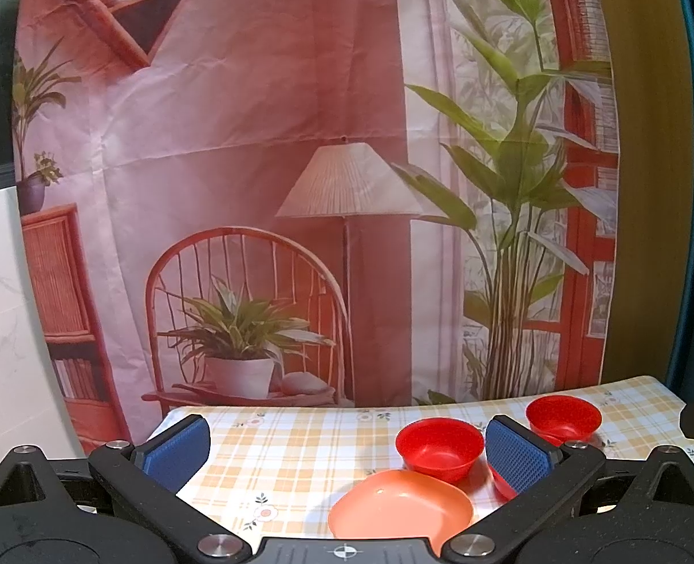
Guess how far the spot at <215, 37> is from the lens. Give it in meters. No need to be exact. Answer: 0.67 m.
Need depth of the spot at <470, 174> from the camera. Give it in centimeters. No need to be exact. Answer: 70 cm.
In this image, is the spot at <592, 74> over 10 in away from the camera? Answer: Yes.
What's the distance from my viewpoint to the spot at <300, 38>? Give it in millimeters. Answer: 660 mm.
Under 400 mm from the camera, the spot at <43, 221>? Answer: No.
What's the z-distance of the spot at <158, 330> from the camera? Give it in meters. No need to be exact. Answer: 0.83 m.
